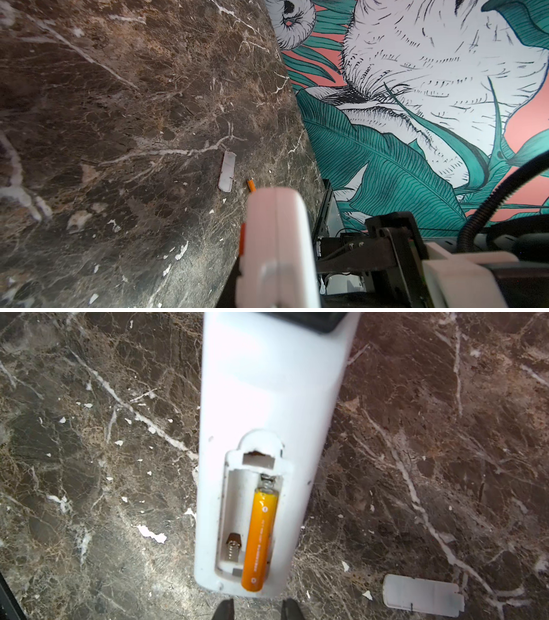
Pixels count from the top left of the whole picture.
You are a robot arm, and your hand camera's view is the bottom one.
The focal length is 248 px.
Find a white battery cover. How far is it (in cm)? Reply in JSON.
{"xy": [422, 595], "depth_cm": 20.8}
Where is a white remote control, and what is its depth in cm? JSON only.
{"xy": [268, 377], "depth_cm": 8.1}
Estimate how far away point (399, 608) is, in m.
0.207
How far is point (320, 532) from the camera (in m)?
0.226
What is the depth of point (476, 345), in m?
0.240
